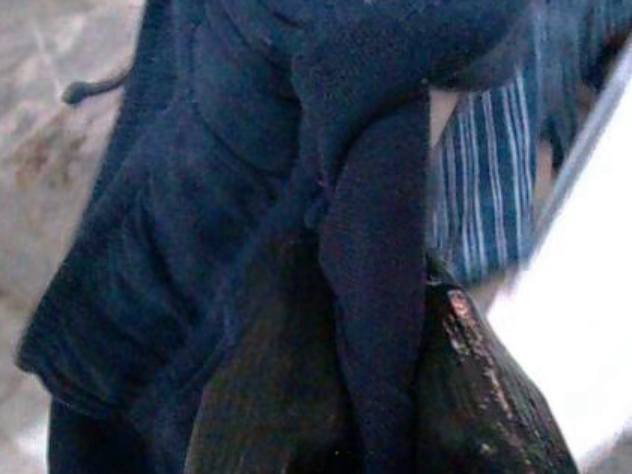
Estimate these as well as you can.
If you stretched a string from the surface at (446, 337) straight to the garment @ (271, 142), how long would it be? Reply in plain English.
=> The garment @ (271, 142) lies at a distance from the surface at (446, 337) of about 4.9 cm.
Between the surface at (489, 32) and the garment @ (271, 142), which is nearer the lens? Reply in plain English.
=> When the garment @ (271, 142) and the surface at (489, 32) are compared by distance to the camera, the closer is the surface at (489, 32).
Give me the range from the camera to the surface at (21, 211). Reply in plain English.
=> In camera coordinates, the surface at (21, 211) has a depth of 105.8 cm.
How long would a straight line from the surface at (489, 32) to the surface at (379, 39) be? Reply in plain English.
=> Going straight from the surface at (489, 32) to the surface at (379, 39) covers 1.2 cm.
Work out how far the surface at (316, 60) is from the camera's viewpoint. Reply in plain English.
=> The camera is separated from the surface at (316, 60) by 6.9 cm.
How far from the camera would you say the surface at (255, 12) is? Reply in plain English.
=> The distance from the camera to the surface at (255, 12) is 9.0 cm.
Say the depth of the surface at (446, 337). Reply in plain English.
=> As far as I can tell, the surface at (446, 337) is 6.4 cm from the camera.
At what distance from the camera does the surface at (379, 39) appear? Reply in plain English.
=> The z-distance from the camera to the surface at (379, 39) is 6.6 cm.
